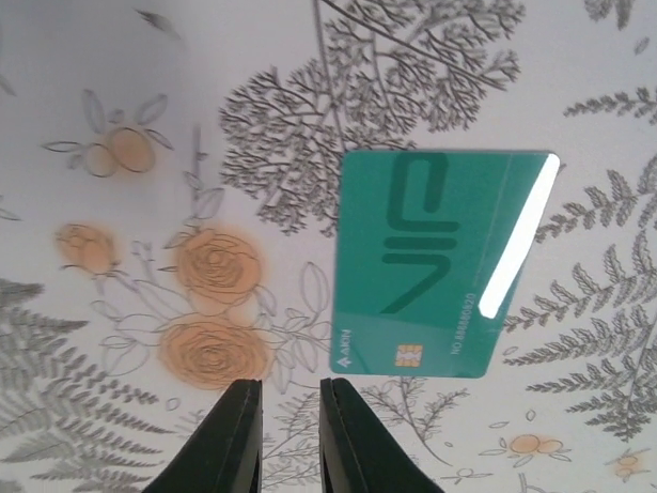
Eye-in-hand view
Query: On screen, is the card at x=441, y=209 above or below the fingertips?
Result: above
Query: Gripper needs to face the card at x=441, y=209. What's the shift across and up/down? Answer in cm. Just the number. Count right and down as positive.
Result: +3.8, -2.6
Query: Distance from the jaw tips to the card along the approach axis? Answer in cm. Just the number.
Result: 4.4
